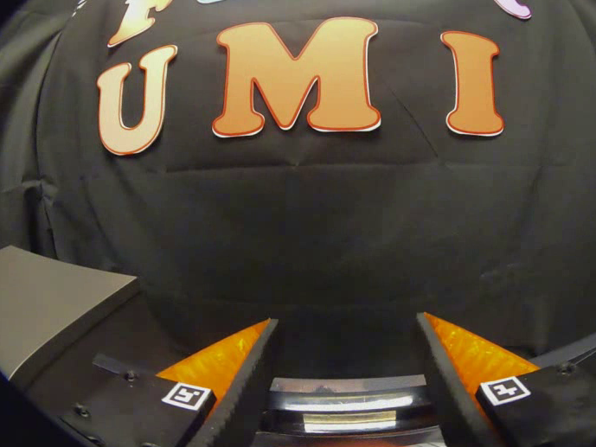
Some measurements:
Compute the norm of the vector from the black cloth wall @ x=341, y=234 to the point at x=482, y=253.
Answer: 0.38 meters
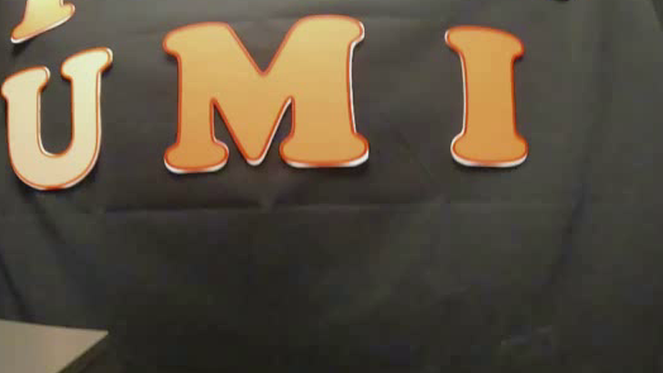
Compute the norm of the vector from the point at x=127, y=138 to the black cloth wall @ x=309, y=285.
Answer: 0.48 meters
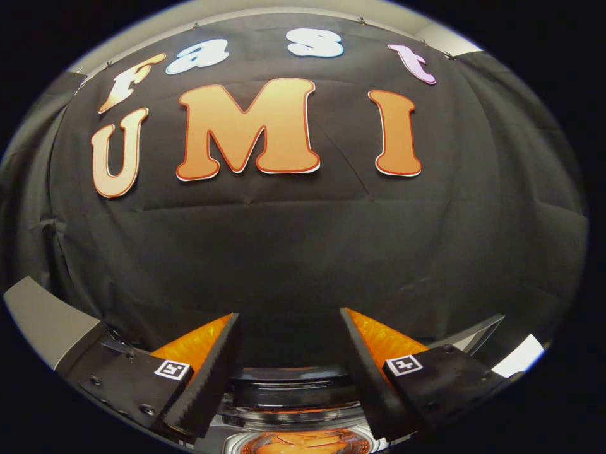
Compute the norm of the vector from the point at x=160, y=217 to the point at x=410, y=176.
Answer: 0.74 meters
